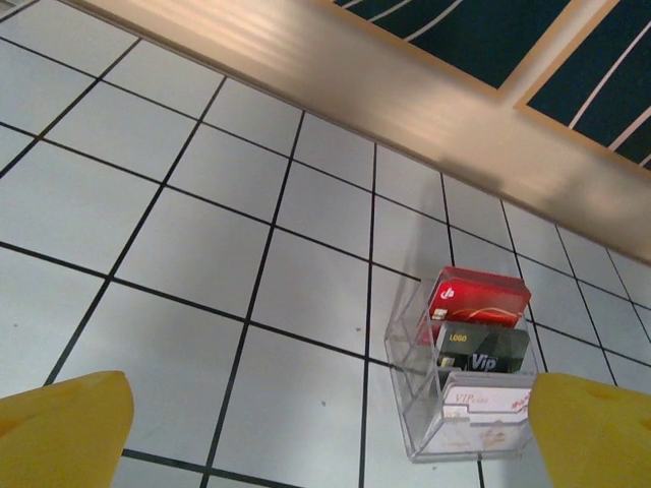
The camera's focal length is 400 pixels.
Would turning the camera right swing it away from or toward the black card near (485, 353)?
toward
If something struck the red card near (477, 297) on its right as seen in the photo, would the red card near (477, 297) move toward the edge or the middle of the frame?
the middle
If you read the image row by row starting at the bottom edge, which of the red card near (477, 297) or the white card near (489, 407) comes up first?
the white card
